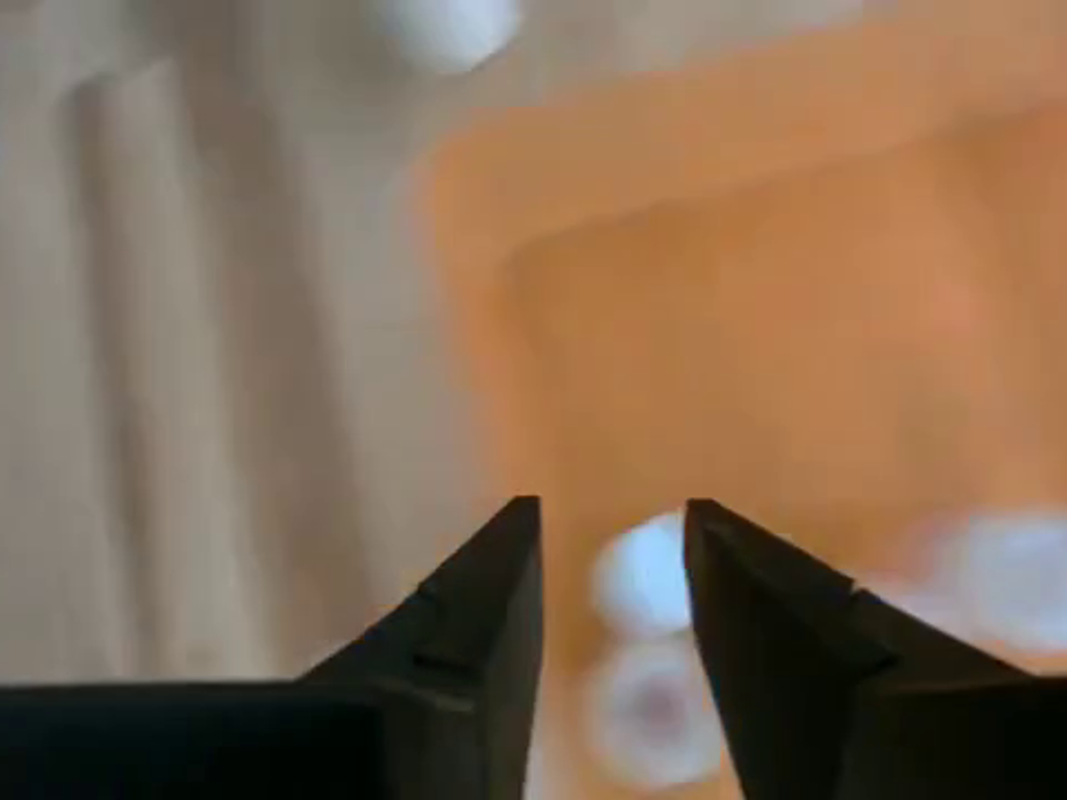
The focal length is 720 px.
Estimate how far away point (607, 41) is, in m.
0.269
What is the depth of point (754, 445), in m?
0.240
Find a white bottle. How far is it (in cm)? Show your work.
Position in the image: (450, 34)
Endpoints: (392, 36), (512, 36)
Apparent span = 512 - 392 = 120 px
Physical span ≈ 4.7 cm
Distance = focal length · physical span / apparent span = 720 · 4.7 / 120 = 28.2 cm
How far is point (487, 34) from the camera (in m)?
0.271
